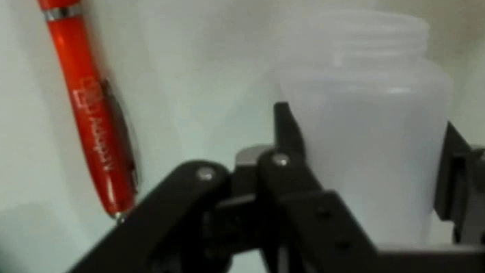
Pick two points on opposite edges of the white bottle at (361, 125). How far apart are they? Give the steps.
True size ≈ 4.4 cm
Endpoints: (295, 119), (444, 134)
Size in pixels = √((444 − 295)² + (134 − 119)²) = 150 px
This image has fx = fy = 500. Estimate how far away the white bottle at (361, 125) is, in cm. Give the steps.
Depth = focal length × true size ÷ size in pixels = 500 × 4.4 ÷ 150 = 14.7 cm
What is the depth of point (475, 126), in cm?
19.7
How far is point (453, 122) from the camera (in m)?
0.196
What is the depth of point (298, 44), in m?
0.179
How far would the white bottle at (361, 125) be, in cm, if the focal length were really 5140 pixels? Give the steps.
Depth = focal length × true size ÷ size in pixels = 5140 × 4.4 ÷ 150 = 150.8 cm
